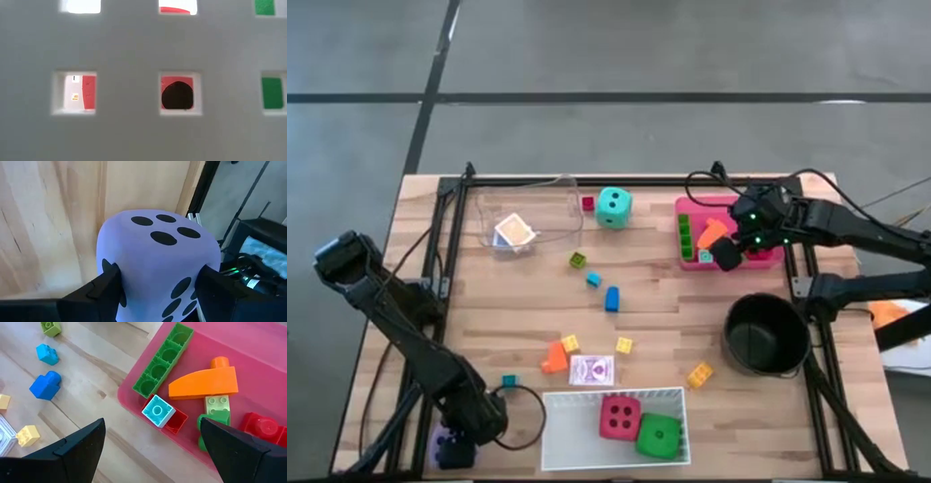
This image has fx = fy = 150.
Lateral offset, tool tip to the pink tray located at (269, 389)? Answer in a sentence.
The lateral shift required before the jaws line up with the pink tray located at (269, 389) is 182 millimetres right.
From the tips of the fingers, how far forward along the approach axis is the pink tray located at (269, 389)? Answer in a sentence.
The gripper's remaining advance to be level with the pink tray located at (269, 389) is 117 millimetres.
